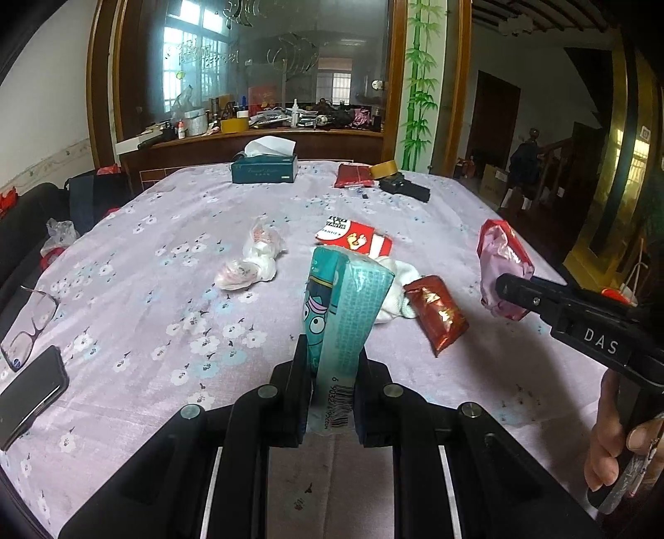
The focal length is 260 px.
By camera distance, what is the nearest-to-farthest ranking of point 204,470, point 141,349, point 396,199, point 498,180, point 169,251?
point 204,470, point 141,349, point 169,251, point 396,199, point 498,180

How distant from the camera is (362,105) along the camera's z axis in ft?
2.750

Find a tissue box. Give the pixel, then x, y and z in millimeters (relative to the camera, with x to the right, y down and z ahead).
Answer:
(264, 168), at (-145, -238, 518)

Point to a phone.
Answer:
(33, 390)

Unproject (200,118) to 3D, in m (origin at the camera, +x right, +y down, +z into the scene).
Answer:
(-0.532, -0.644, 0.797)

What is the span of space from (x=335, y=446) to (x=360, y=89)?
1088 mm

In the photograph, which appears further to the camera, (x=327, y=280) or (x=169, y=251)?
(x=169, y=251)

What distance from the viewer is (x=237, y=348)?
0.203 meters

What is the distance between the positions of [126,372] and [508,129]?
545.1 centimetres

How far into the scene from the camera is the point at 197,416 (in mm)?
63

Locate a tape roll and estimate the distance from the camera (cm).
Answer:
[383,168], 57.2 cm

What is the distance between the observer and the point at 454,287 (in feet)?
0.922

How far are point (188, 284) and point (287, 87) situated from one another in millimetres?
941

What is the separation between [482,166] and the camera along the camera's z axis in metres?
3.586

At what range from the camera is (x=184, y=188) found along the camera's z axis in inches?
20.54

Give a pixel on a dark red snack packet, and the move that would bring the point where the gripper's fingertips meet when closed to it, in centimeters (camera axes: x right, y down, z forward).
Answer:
(435, 314), offset (9.2, -0.1, 7.9)

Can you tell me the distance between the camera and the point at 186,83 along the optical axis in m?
0.782

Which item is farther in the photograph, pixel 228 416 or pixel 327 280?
pixel 327 280

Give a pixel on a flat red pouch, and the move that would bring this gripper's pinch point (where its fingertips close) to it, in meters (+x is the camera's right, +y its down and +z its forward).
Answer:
(352, 174), offset (0.054, -0.276, 0.441)

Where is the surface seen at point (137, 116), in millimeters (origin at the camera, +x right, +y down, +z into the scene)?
(-969, -805, 814)

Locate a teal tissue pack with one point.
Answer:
(345, 298)

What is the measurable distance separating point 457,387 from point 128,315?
0.335m

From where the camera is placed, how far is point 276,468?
0.128m
